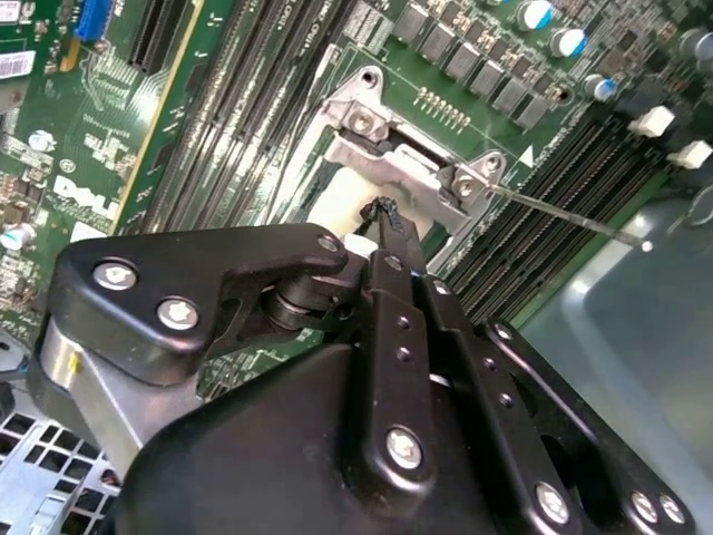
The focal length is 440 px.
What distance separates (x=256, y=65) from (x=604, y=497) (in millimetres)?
154

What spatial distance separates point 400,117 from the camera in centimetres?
15.9

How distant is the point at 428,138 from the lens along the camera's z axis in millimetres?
160

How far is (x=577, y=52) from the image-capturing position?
0.464ft

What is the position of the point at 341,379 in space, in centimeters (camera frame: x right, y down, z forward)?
(-0.3, 2.1, 8.2)

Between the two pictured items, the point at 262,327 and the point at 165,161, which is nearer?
the point at 262,327

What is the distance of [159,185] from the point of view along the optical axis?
0.168 metres

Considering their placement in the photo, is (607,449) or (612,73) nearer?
(607,449)

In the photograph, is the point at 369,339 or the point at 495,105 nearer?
the point at 369,339

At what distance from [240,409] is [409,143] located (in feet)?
0.397

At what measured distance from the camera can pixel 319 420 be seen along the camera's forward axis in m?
0.071

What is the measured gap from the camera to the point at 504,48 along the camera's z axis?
14.8 cm

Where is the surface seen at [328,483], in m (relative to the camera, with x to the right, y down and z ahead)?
(-0.004, 0.031, 0.062)

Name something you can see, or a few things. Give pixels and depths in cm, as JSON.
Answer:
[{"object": "thin metal lever", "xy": [563, 214], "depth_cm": 12.8}]

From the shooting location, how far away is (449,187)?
0.558 feet

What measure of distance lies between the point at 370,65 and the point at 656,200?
0.124 m

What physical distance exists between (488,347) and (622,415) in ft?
0.251

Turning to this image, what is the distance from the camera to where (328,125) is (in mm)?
160
